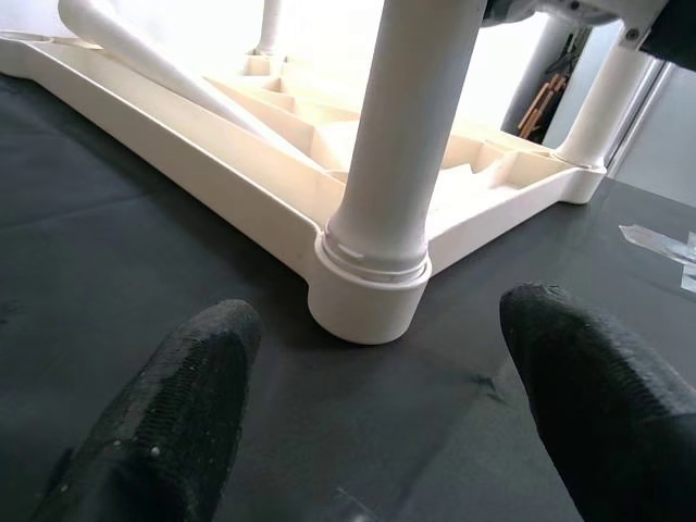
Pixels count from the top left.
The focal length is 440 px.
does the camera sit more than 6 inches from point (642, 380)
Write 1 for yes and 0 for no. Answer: 0
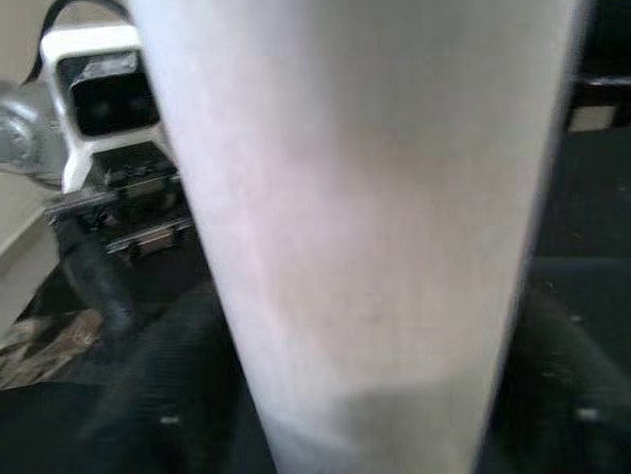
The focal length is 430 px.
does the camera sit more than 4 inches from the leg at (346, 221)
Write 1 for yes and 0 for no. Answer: 0
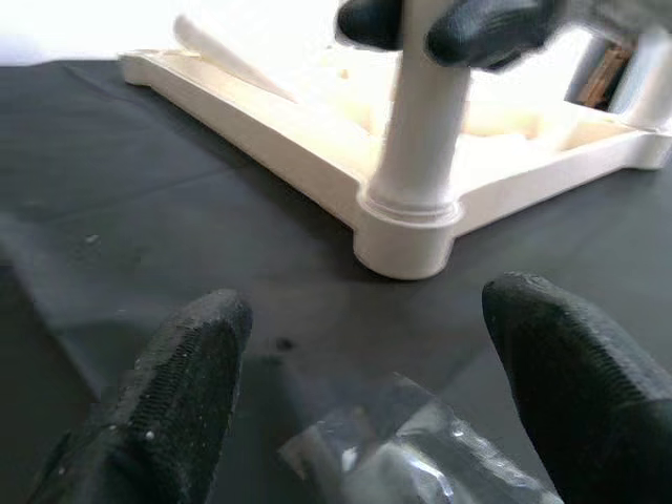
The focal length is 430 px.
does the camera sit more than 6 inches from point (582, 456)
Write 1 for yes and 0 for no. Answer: 0
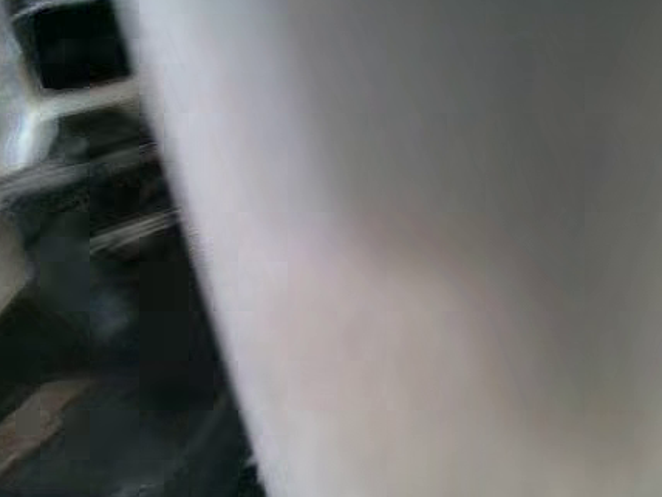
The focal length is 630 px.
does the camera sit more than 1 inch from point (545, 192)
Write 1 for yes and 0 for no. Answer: 1
